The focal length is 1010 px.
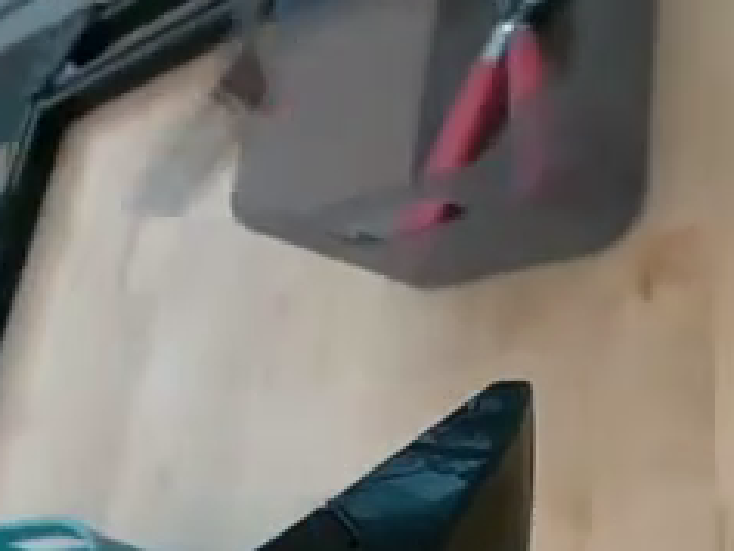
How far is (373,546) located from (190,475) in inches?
16.93

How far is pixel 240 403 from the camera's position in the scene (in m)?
0.483

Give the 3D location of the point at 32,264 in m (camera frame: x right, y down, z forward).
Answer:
(-0.205, -0.007, 0.697)

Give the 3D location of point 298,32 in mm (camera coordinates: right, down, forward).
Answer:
(-26, -100, 428)

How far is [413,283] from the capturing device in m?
0.415

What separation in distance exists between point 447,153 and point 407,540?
1.179 ft

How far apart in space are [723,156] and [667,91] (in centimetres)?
4.3

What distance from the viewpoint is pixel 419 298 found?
0.425 m

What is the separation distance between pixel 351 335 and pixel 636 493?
16.6 centimetres

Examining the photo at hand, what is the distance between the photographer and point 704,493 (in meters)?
0.296

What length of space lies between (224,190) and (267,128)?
168 mm

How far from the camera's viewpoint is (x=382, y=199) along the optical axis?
13.35 inches

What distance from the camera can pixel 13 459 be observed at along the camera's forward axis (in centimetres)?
61.0

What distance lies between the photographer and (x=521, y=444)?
0.304 feet

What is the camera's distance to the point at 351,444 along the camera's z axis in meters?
0.420

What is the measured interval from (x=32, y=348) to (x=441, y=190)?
0.396m

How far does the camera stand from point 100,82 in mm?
697

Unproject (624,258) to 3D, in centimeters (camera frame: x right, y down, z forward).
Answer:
(9.3, -0.6, 35.4)
